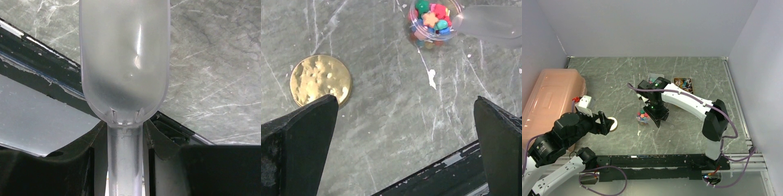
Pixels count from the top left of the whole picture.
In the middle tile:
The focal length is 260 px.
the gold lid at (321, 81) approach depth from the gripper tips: 5.3 in
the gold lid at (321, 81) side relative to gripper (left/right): left
